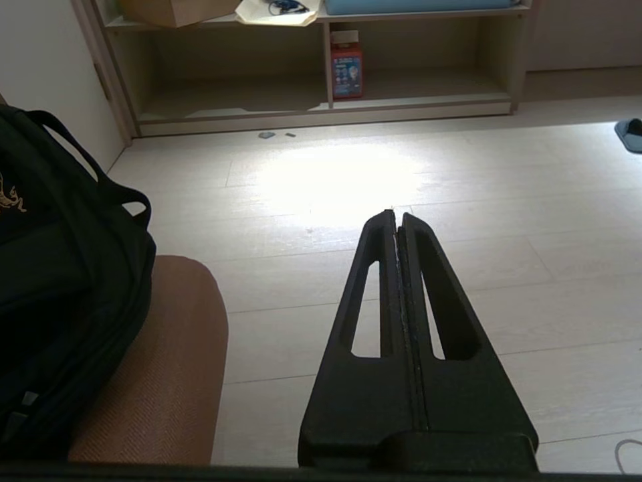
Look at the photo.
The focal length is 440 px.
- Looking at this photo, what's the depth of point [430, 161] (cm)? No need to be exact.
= 155
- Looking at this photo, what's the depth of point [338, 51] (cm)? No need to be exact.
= 177
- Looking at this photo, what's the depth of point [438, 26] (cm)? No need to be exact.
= 206
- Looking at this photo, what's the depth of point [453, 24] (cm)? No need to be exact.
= 206
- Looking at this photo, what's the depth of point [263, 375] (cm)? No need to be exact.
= 90
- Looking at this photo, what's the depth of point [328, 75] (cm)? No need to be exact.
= 173
